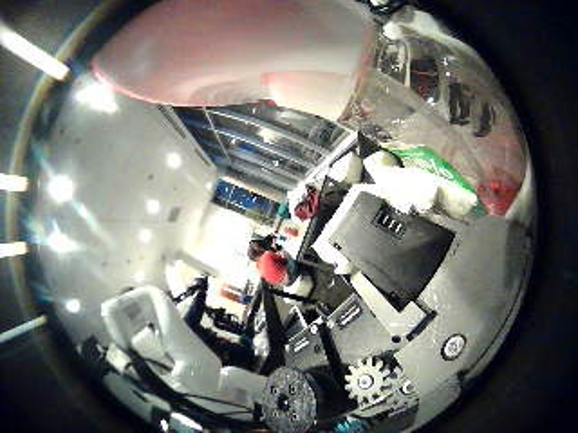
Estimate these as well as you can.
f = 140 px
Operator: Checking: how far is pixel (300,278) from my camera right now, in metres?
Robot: Roughly 1.763 m.
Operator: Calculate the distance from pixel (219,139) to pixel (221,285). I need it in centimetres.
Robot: Somewhere around 592.6 cm.
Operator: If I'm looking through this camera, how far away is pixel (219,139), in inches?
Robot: About 150.1 in from the camera.
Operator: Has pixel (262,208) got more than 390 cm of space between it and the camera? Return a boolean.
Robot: true
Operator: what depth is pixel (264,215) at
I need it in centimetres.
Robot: It's 670.2 cm away.
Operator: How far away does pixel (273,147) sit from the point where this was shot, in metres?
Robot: Depth: 3.637 m.
